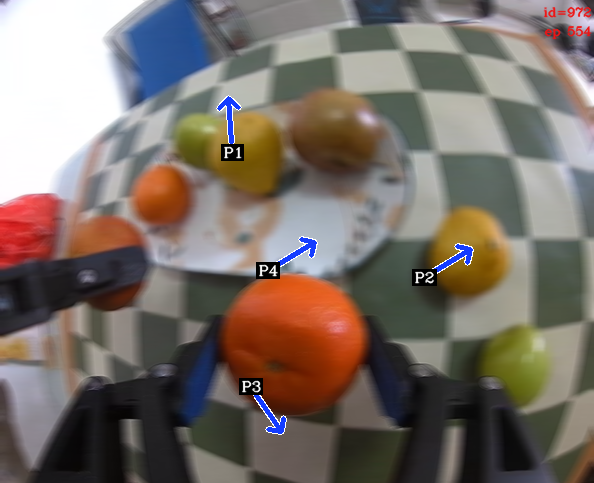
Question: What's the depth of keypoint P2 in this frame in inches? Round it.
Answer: 5

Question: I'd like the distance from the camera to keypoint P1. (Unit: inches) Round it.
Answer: 11

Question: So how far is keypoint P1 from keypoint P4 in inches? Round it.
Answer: 9

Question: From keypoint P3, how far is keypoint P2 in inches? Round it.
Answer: 8

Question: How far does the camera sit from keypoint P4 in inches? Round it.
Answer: 7

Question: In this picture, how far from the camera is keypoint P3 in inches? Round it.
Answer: 7

